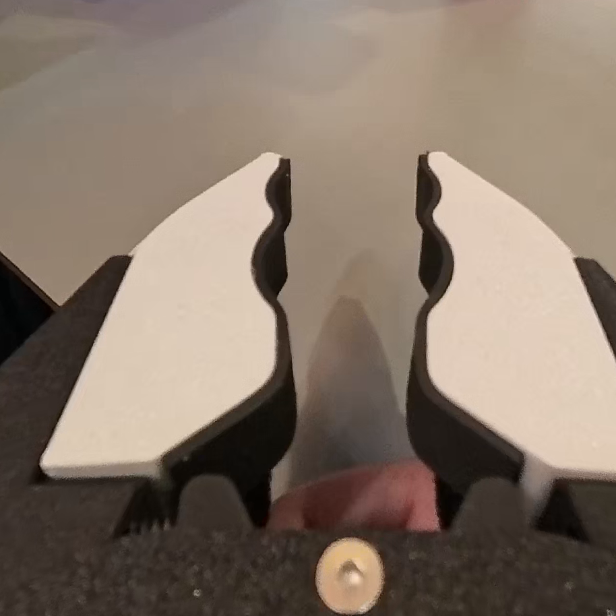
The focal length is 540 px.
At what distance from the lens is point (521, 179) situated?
0.199m

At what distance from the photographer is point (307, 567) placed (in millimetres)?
56

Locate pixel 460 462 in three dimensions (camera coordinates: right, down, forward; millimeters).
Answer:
(20, 19, 75)

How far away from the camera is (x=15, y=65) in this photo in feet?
0.853

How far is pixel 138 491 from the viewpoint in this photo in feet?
0.221

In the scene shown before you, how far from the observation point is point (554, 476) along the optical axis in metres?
0.064

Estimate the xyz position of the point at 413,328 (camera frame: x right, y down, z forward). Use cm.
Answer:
(3.5, 0.5, 17.5)

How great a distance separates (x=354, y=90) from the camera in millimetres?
232

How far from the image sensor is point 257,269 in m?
0.092

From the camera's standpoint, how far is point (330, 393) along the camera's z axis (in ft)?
0.549

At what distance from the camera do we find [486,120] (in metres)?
0.216
